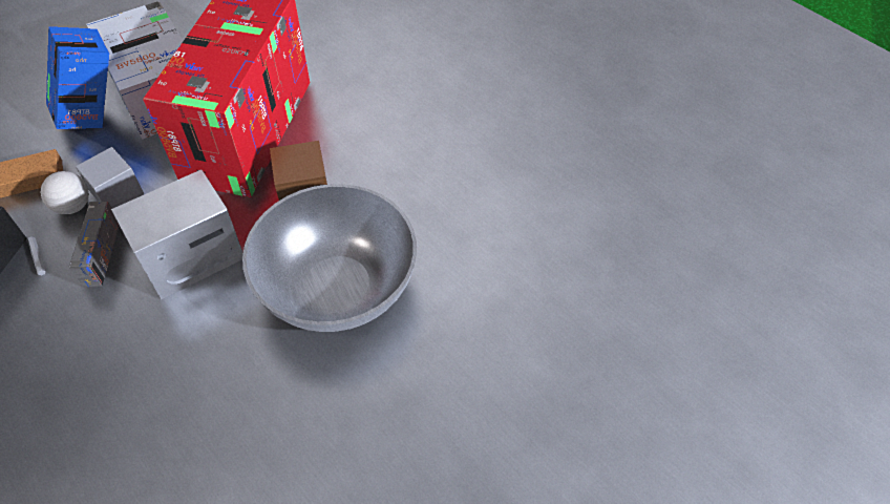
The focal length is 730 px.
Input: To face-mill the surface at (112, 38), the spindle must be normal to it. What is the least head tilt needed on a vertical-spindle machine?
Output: 0 degrees.
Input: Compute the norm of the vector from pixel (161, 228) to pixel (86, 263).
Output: 8.1 cm.
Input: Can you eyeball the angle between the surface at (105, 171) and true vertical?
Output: 90 degrees.
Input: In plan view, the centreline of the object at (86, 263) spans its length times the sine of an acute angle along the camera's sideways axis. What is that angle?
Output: 3 degrees.
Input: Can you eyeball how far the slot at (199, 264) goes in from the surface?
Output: 0.3 cm.
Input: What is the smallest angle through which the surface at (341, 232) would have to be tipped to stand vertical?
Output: 47 degrees.
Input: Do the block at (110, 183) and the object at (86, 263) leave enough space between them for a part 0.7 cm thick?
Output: Yes.
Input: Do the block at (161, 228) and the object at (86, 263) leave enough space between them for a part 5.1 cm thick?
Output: No.
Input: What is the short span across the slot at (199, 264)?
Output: 2.3 cm.
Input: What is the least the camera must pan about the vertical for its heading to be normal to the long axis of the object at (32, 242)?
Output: 60 degrees.
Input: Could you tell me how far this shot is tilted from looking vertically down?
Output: 36 degrees.
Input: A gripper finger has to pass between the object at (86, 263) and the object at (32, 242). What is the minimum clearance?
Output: 3.6 cm.
